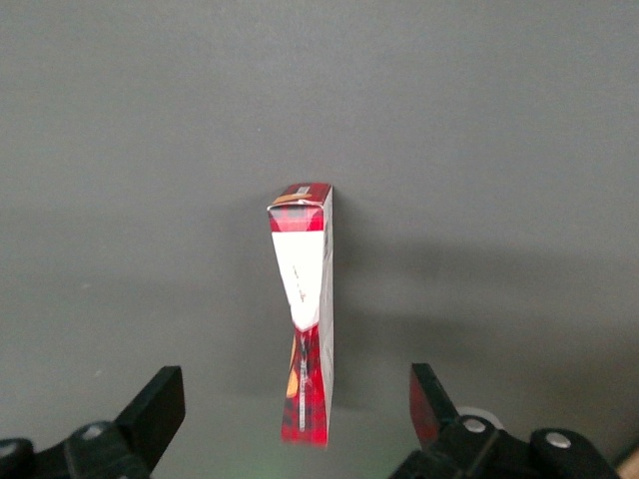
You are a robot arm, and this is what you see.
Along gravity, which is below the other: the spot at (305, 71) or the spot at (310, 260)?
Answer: the spot at (305, 71)
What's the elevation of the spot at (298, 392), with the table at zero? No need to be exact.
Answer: around 11 cm
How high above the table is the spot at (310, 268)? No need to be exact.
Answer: around 12 cm
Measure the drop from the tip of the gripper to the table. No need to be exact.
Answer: around 22 cm
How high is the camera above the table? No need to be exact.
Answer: around 36 cm
